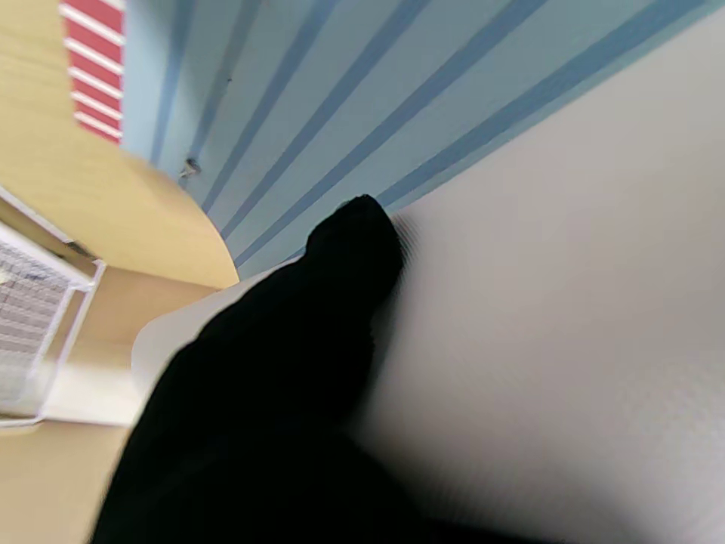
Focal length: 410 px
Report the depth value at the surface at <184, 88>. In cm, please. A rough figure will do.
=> It's roughly 17 cm from the lens.
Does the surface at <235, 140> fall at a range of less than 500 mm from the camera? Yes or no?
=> yes
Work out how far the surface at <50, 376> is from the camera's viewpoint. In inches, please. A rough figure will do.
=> Depth: 18 in.
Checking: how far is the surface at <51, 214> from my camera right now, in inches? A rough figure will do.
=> I'd estimate 13 in.
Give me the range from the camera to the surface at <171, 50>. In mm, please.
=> The depth is 154 mm.
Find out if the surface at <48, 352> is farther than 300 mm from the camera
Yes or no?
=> yes
